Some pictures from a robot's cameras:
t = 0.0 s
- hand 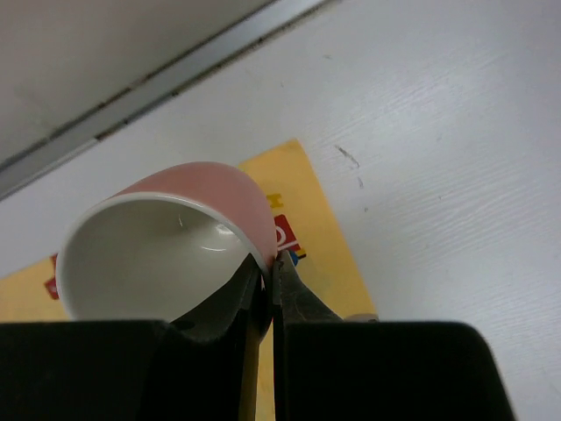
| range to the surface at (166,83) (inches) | 13.2 |
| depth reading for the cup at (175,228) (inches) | 7.6 |
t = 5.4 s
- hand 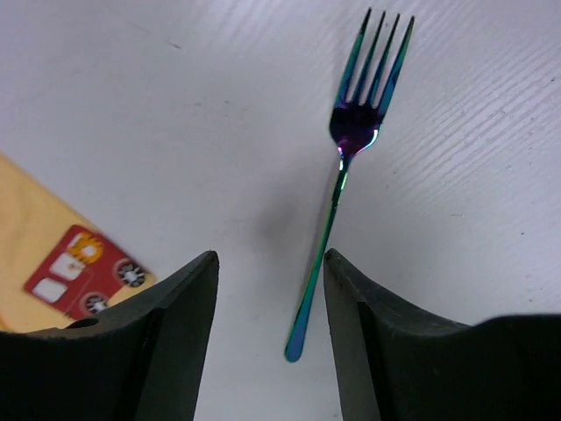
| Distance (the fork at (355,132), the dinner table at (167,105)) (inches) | 3.7 |
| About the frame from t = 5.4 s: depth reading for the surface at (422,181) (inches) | 6.8 |
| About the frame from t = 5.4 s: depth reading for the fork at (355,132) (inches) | 6.5 |
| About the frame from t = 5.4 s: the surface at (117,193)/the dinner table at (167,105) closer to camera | dinner table at (167,105) |
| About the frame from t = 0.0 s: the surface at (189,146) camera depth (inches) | 13.1 |
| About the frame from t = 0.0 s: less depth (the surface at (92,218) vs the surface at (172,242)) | surface at (92,218) |
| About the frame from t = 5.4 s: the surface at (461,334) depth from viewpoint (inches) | 1.5 |
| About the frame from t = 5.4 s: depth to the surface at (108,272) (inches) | 8.9 |
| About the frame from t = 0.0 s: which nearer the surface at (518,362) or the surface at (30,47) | surface at (30,47) |
